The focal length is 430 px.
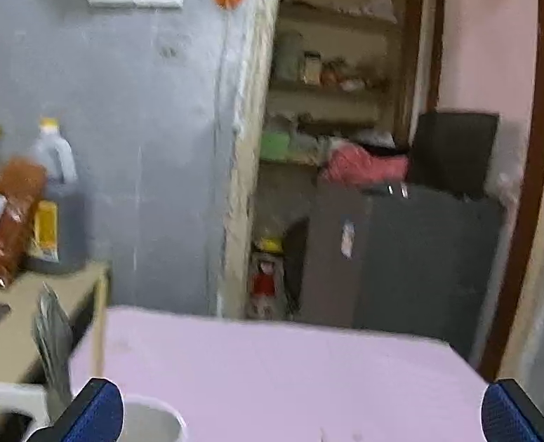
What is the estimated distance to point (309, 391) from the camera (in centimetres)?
40.6

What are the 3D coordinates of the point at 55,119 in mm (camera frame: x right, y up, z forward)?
(-354, 171, 630)

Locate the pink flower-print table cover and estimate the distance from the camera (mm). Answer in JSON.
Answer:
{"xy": [296, 383], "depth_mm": 418}

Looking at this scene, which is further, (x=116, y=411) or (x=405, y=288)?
(x=405, y=288)

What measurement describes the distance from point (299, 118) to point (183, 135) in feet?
4.342

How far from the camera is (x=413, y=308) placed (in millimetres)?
1237

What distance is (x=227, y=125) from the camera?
28.60 inches

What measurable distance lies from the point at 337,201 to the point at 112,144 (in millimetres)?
827

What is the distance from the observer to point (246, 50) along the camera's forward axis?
70.5 cm

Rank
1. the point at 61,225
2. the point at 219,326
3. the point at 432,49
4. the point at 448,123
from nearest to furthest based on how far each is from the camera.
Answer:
the point at 219,326 → the point at 61,225 → the point at 448,123 → the point at 432,49

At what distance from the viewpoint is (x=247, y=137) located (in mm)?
742

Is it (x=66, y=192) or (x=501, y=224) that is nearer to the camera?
(x=66, y=192)

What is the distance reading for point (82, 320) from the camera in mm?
555

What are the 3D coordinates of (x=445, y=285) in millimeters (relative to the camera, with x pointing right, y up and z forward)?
(534, -193, 1244)

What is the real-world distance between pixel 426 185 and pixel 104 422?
5.144 feet

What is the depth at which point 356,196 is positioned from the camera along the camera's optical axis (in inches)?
48.56

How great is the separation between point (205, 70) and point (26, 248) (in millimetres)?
419

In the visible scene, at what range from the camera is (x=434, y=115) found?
5.057 ft
